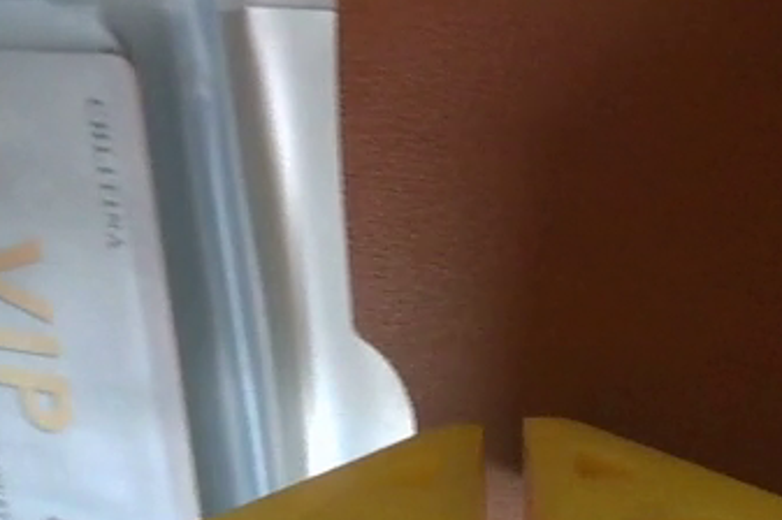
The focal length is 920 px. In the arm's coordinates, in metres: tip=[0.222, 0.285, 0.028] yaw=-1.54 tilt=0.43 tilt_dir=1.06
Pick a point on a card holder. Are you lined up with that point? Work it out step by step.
Card holder: at (648, 196)
Spot straight below the gripper: (557, 386)
Gap right in the image ≈ 0.014 m
Gap up in the image ≈ 0.030 m
Image right, in the arm's axes = (cos(yaw), sin(yaw)) = (cos(-1.54), sin(-1.54)) = (0.031, -1.000)
Image up, in the arm's axes = (-sin(yaw), cos(yaw)) = (1.000, 0.031)
Move = gap right × image right + gap up × image up = 0.014 × (0.031, -1.000) + 0.030 × (1.000, 0.031) = (0.030, -0.013) m
Goal = tip + move = (0.222, 0.285) + (0.030, -0.013) = (0.252, 0.272) m
Length of the move = √(0.030² + (-0.013)²) = 0.033 m
Lined up (within 0.02 m)? 0.033 ≥ 0.02, so no
